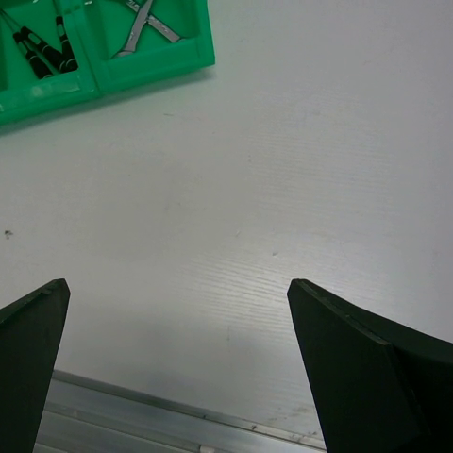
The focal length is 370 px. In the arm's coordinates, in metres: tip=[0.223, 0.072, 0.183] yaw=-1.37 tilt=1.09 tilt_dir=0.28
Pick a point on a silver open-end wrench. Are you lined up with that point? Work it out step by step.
Silver open-end wrench: at (141, 21)
Spot straight below the gripper: (209, 306)
Error right in the image ≈ -0.066 m
Error up in the image ≈ 0.304 m
Image right, in the arm's axes = (cos(yaw), sin(yaw)) = (cos(-1.37), sin(-1.37)) = (0.199, -0.980)
Image up, in the arm's axes = (-sin(yaw), cos(yaw)) = (0.980, 0.199)
Move = error right * image right + error up * image up = -0.066 * (0.199, -0.980) + 0.304 * (0.980, 0.199) = (0.285, 0.125) m
Target = tip + move = (0.223, 0.072) + (0.285, 0.125) = (0.508, 0.197) m
Distance to move = sqrt(0.285^2 + 0.125^2) = 0.311 m
Lined up (within 0.02 m)? 0.311 >= 0.02, so no
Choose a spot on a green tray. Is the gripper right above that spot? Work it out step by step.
Green tray: at (0, 89)
Spot straight below the gripper: (209, 306)
Error right in the image ≈ -0.219 m
Error up in the image ≈ 0.231 m
Image right, in the arm's axes = (cos(yaw), sin(yaw)) = (cos(-1.37), sin(-1.37)) = (0.199, -0.980)
Image up, in the arm's axes = (-sin(yaw), cos(yaw)) = (0.980, 0.199)
Move = error right * image right + error up * image up = -0.219 * (0.199, -0.980) + 0.231 * (0.980, 0.199) = (0.183, 0.261) m
Target = tip + move = (0.223, 0.072) + (0.183, 0.261) = (0.406, 0.333) m
Distance to move = sqrt(0.183^2 + 0.261^2) = 0.319 m
Lined up (within 0.02 m)? 0.319 >= 0.02, so no
